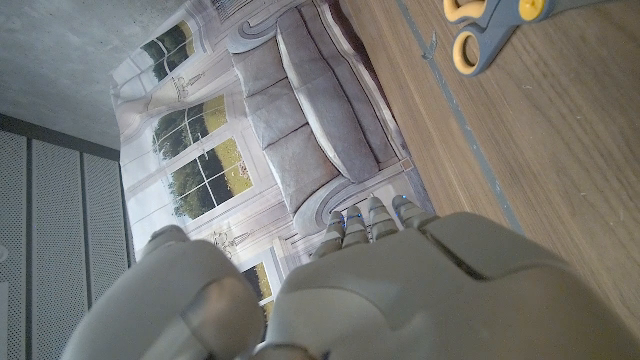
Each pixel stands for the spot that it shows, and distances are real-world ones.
<question>How distant is the point at (99, 29) from the point at (562, 98)? Tell me briefly.</question>
<answer>Roughly 1.39 m.</answer>
<question>Depth to the point at (99, 29), please. Answer in a sentence.</question>
<answer>It's roughly 0.90 m from the lens.</answer>
<question>Which is nearest the camera out of the point at (401, 35) and the point at (312, 235)? Answer in a sentence.</question>
<answer>The point at (401, 35) is in front.</answer>
